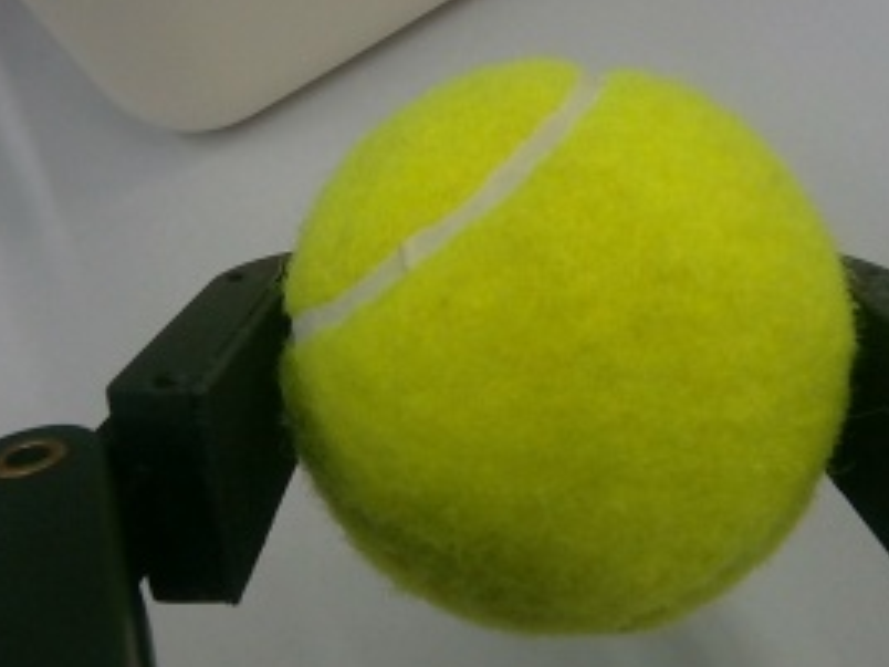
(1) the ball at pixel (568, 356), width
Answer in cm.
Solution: 6.2 cm
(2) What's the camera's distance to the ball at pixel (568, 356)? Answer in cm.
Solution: 6.9 cm
